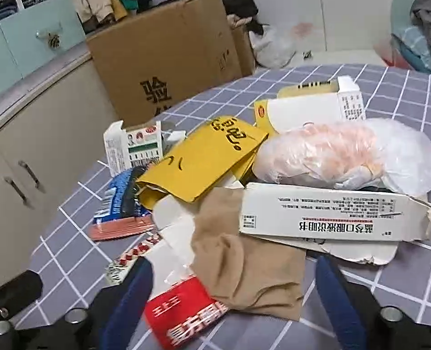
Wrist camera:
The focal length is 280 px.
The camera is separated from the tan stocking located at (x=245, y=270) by 14.7 centimetres.
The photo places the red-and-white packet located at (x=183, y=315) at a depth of 13.8 centimetres.
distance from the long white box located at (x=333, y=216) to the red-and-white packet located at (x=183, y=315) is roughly 9.6 centimetres
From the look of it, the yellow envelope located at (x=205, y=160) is 18.8 centimetres from the camera.
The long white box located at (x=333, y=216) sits 13.8 centimetres from the camera.
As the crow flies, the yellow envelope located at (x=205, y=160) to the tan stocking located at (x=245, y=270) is 7.7 centimetres.
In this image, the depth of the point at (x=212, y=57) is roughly 85.2 centimetres.
